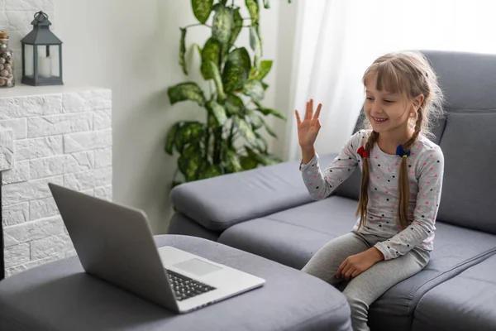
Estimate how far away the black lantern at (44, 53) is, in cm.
263.1
